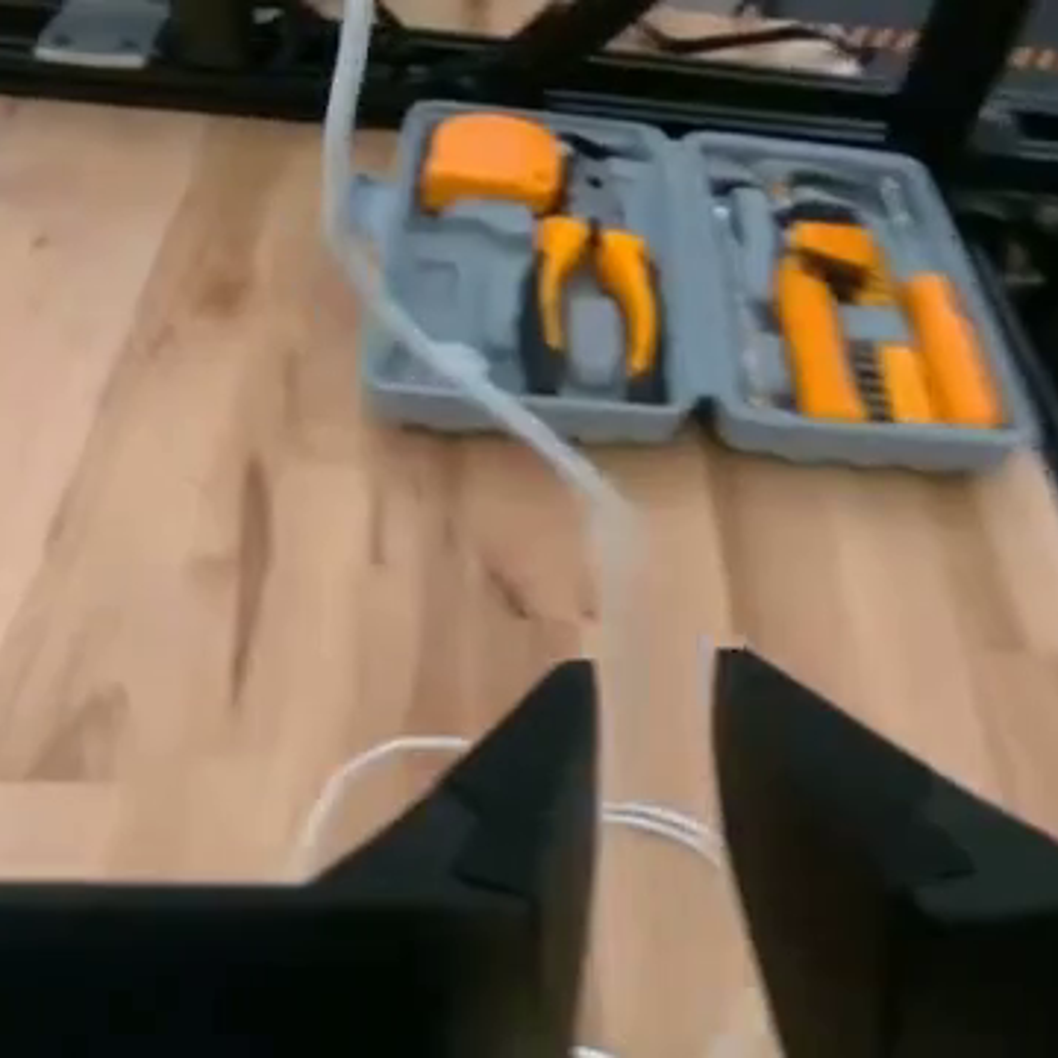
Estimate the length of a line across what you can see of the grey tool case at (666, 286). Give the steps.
True size ≈ 25.1 cm
Endpoints: (383, 259), (992, 318)
Apparent size = √((992 - 383)² + (318 - 259)²) = 612 px
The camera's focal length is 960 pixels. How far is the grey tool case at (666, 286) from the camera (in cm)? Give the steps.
Depth = focal length · true size / apparent size = 960 · 25.1 / 612 = 39.4 cm
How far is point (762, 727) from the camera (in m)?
0.084
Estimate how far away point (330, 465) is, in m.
0.337
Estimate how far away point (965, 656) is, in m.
0.317
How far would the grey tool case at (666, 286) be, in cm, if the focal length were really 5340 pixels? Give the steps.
Depth = focal length · true size / apparent size = 5340 · 25.1 / 612 = 219.0 cm
